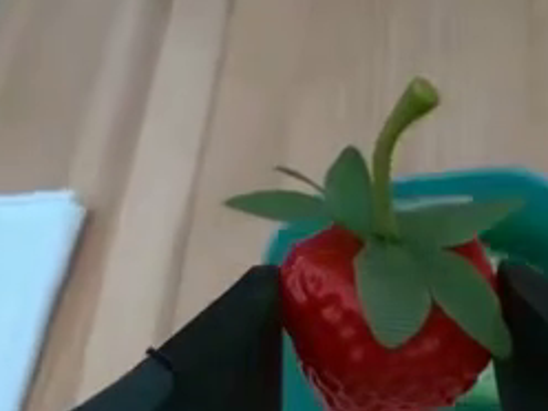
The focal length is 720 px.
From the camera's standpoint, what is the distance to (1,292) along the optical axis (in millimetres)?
377

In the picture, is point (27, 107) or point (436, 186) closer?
point (436, 186)

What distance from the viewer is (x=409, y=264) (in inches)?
3.65

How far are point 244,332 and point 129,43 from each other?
38.2cm

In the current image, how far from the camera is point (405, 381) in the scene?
92mm

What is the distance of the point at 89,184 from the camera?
1.302 ft

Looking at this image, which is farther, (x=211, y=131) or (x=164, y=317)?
(x=211, y=131)

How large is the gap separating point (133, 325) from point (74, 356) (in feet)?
0.115

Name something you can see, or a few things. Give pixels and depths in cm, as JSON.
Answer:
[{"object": "small strawberry", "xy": [381, 325], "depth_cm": 8.8}, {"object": "tupperware", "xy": [546, 222], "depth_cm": 21.0}]

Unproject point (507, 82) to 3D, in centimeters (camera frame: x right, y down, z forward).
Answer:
(9.7, -5.1, 29.1)

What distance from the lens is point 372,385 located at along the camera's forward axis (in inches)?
3.66

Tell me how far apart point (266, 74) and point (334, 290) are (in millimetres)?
282

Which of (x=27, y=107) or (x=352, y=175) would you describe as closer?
(x=352, y=175)

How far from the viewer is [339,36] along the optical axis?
13.79 inches

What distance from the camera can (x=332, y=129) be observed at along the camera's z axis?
1.077 feet

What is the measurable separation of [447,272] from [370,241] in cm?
1.1

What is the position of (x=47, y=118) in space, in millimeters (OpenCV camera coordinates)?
(-138, -54, 444)

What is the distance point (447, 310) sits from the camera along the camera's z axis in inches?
3.51
